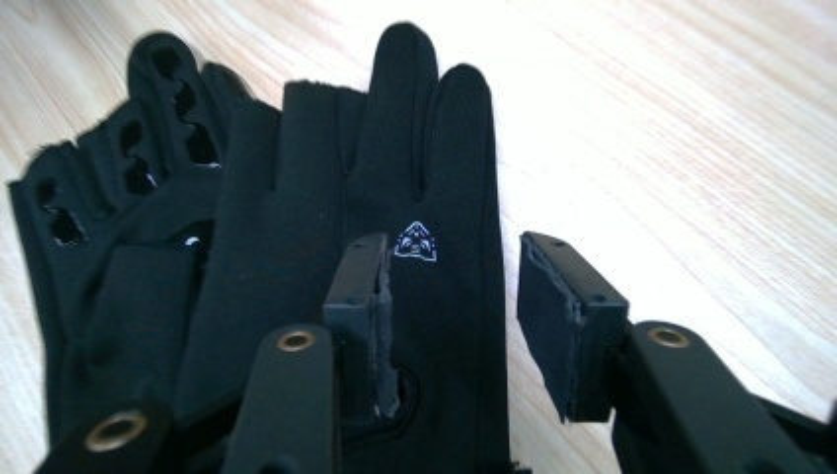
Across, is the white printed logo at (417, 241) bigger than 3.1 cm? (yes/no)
no
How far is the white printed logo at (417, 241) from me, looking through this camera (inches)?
5.7 in
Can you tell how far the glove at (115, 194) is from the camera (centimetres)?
15.7 cm
